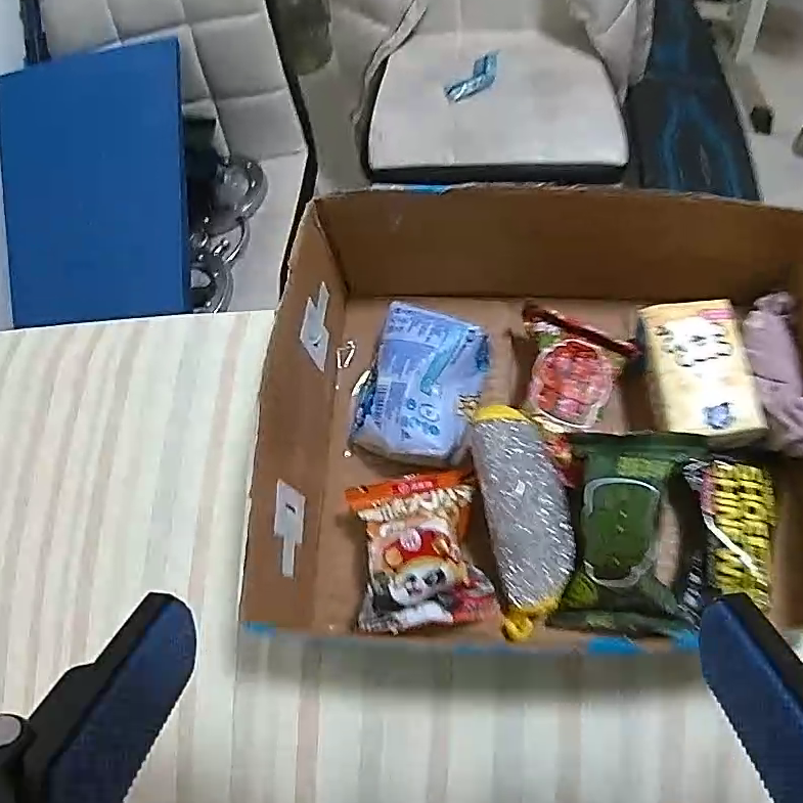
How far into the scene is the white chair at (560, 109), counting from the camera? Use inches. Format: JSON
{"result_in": 36.6}
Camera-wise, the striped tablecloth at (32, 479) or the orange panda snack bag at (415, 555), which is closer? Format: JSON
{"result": "orange panda snack bag"}
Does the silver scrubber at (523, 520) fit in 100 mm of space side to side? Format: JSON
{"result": true}
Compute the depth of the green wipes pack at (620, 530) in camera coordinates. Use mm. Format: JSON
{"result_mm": 323}
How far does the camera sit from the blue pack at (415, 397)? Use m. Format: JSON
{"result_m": 0.370}
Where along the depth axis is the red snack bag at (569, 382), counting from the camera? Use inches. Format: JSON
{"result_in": 14.9}
